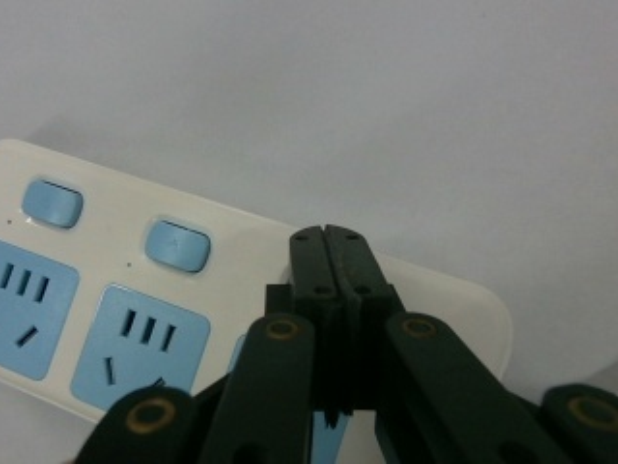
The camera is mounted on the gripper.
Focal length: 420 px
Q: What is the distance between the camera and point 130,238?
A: Along the camera's viewing axis, point 130,238 is 4.7 in out.
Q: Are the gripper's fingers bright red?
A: No, they're black.
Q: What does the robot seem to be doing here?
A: Pressing a switch, it seems
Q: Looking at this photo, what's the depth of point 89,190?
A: The picture puts point 89,190 at a depth of 4.8 in.
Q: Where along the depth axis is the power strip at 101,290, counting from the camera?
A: The power strip at 101,290 lies at roughly 4.7 in from the camera.
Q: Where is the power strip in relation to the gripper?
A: The power strip is underneath the gripper, on a pale surface.
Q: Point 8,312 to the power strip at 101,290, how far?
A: The straight-line distance between point 8,312 and the power strip at 101,290 is 1.2 in.
